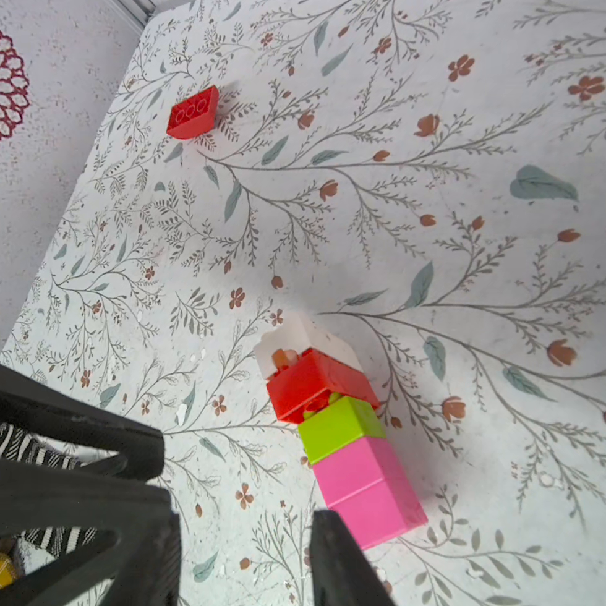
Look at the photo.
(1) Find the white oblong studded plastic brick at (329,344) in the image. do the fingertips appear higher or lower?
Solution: Lower
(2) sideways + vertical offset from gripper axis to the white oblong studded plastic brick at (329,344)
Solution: Right: 0.046 m, down: 0.037 m
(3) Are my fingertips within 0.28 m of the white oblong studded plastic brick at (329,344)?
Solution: Yes
